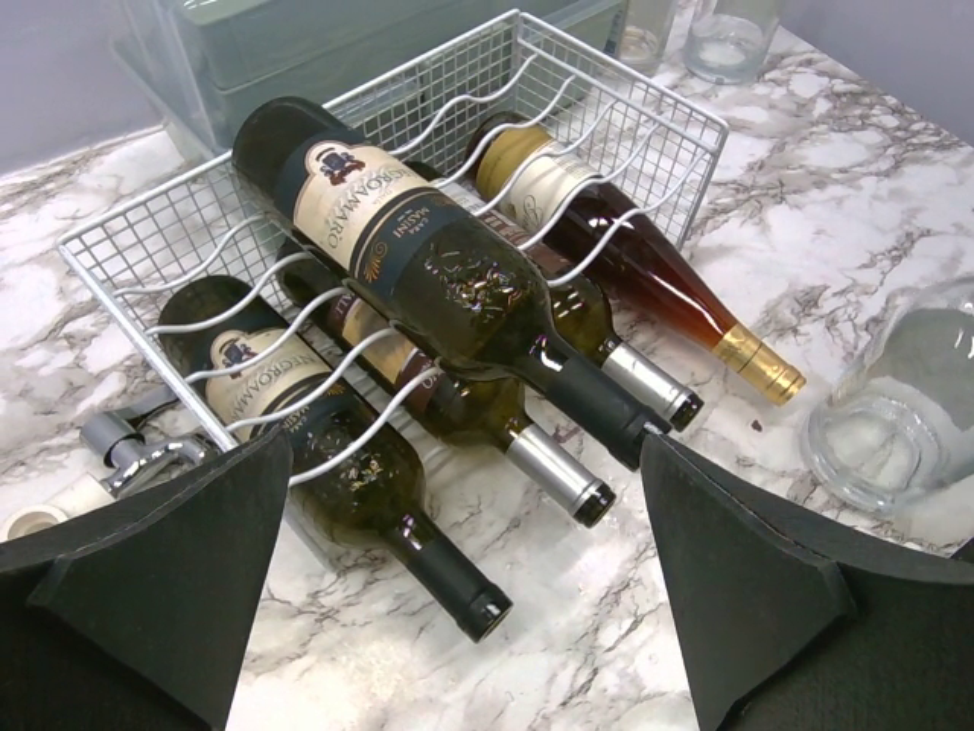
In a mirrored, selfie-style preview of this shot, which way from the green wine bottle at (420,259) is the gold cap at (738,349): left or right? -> left
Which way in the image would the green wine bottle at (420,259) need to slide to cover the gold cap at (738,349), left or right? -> right
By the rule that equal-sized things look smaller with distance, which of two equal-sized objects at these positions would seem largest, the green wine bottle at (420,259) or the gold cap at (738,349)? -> the green wine bottle
